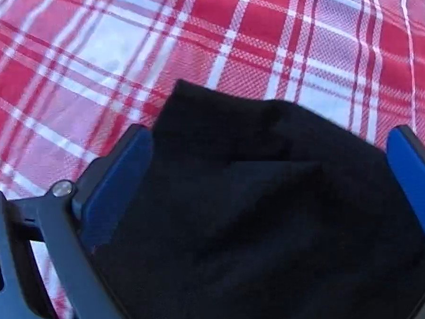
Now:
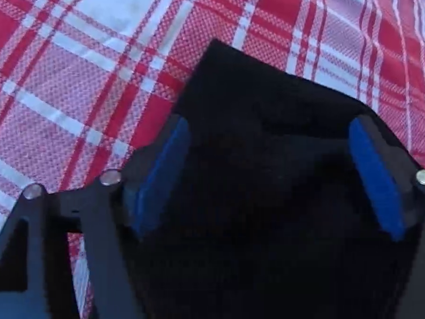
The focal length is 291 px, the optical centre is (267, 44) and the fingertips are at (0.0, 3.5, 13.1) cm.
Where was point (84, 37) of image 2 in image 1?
[84, 79]
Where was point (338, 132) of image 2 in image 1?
[313, 151]
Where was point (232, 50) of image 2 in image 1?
[196, 86]
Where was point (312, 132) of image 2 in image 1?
[284, 152]
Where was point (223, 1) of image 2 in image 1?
[204, 32]
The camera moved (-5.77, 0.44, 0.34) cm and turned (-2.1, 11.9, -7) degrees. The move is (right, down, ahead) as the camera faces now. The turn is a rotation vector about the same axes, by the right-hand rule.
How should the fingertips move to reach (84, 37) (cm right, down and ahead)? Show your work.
In image 1: (84, 79)
Lens distortion: too large to triangulate
Estimated depth ≈ 13.6 cm
Right of the camera ≈ -10.0 cm
Down from the camera ≈ -0.4 cm
From the fingertips = (right, down, depth) − fingertips = (-10.0, -0.4, 13.6) − (0.0, 3.5, 13.1) = (-10.0, -3.9, 0.5) cm
Between the fingers? no
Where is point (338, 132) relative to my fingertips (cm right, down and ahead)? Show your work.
In image 1: (313, 151)
Lens distortion: small
With the camera's turn undone = (313, 151) rotated by (2.1, -11.9, 7) degrees = (240, 139)
Shift in x = 240 − 338 = -98 px
Pixels from centre = 240 − 267 = -27 px
Depth = (focal length × move right − pixels from centre × move ahead) ÷ shift = (291 × (-5.77) − (-27) × 0.34) ÷ (-98) = (-1679.07 − (-9.18)) ÷ (-98) = -1669.89 ÷ (-98) = 17.0 cm
Right of the camera ≈ 4.4 cm
Down from the camera ≈ 5.4 cm
From the fingertips = (right, down, depth) − fingertips = (4.4, 5.4, 17.0) − (0.0, 3.5, 13.1) = (4.4, 1.9, 3.9) cm
Between the fingers? no
